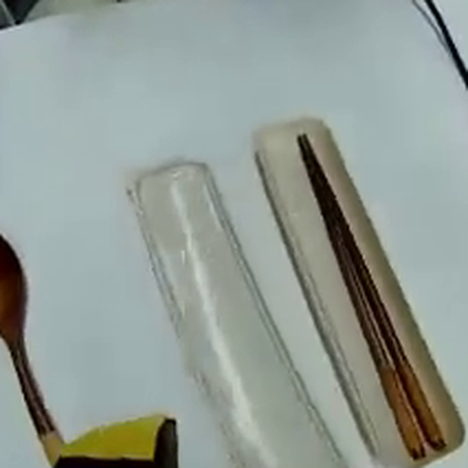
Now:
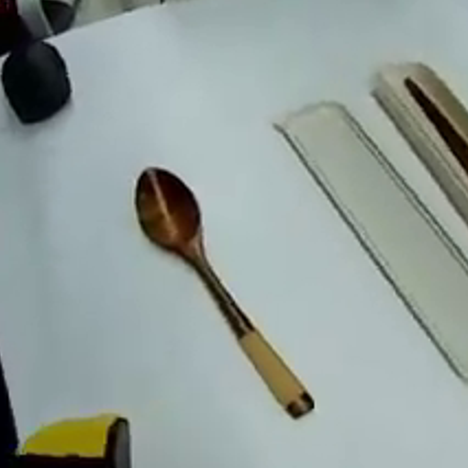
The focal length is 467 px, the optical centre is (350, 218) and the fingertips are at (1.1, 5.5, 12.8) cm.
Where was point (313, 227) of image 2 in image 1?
[136, 324]
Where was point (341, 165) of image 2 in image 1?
[184, 250]
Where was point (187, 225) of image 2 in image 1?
[11, 302]
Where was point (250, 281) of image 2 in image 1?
[61, 377]
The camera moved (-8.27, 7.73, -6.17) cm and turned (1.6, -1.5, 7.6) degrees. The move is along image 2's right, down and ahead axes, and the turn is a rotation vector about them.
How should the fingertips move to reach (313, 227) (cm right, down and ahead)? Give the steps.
Same point in image 1: (136, 324)
Lens distortion: too large to triangulate
Depth ≈ 30.9 cm
Right of the camera = (x - centre x) * depth / focal length = (313 - 350) * 30.9 / 467 = -2.4 cm
Down from the camera = (y - centre y) * depth / focal length = (227 - 218) * 30.9 / 467 = 0.6 cm
From the fingertips = (right, down, depth) - fingertips = (-2.4, 0.6, 30.9) - (1.1, 5.5, 12.8) = (-3.5, -4.9, 18.1) cm
Between the fingers? no
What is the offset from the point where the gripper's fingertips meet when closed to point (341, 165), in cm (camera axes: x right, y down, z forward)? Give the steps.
Same point in image 1: (184, 250)
Lens distortion: small
Corrected for the turn = (184, 250) rotated by (-1.6, 1.5, -7.6) degrees = (204, 284)
Shift in x = 204 - 341 = -137 px
Pixels from centre = 204 - 350 = -146 px
Depth = (focal length * move right - pixels from centre * move ahead) / shift = (467 * (-8.27) - (-146) * (-6.17)) / (-137) = (-3862.09 - 900.82) / (-137) = -4762.91 / (-137) = 34.8 cm
Right of the camera = (x - centre x) * depth / focal length = (341 - 350) * 34.8 / 467 = -0.7 cm
Down from the camera = (y - centre y) * depth / focal length = (165 - 218) * 34.8 / 467 = -3.9 cm
From the fingertips = (right, down, depth) - fingertips = (-0.7, -3.9, 34.8) - (1.1, 5.5, 12.8) = (-1.8, -9.4, 22.0) cm
Between the fingers? no
